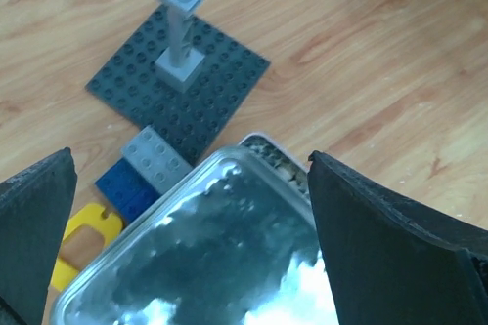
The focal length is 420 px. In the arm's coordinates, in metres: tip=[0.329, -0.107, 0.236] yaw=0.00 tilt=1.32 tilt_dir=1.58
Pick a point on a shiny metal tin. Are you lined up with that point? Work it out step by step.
Shiny metal tin: at (209, 275)
Going straight down, the gripper lands at: (194, 233)
Error right in the picture ≈ 0.011 m
Error up in the picture ≈ -0.028 m
Picture right, in the arm's axes = (cos(yaw), sin(yaw)) = (cos(0.00), sin(0.00)) = (1.000, 0.000)
Picture up, in the arm's axes = (-sin(yaw), cos(yaw)) = (0.000, 1.000)
Move = error right · picture right + error up · picture up = 0.011 · (1.000, 0.000) + (-0.028) · (0.000, 1.000) = (0.011, -0.028) m
Target = tip + move = (0.329, -0.107) + (0.011, -0.028) = (0.340, -0.135) m
Length of the move = √(0.011² + (-0.028)²) = 0.030 m
Lined up (within 0.02 m)? 0.030 ≥ 0.02, so no
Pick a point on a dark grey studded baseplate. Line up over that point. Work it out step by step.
Dark grey studded baseplate: at (189, 116)
Going straight down, the gripper lands at: (194, 233)
Error right in the picture ≈ -0.006 m
Error up in the picture ≈ 0.111 m
Picture right, in the arm's axes = (cos(yaw), sin(yaw)) = (cos(0.00), sin(0.00)) = (1.000, 0.000)
Picture up, in the arm's axes = (-sin(yaw), cos(yaw)) = (0.000, 1.000)
Move = error right · picture right + error up · picture up = -0.006 · (1.000, 0.000) + 0.111 · (0.000, 1.000) = (-0.006, 0.111) m
Target = tip + move = (0.329, -0.107) + (-0.006, 0.111) = (0.323, 0.004) m
Length of the move = √((-0.006)² + 0.111²) = 0.111 m
Lined up before the move (within 0.02 m)? 0.111 ≥ 0.02, so no
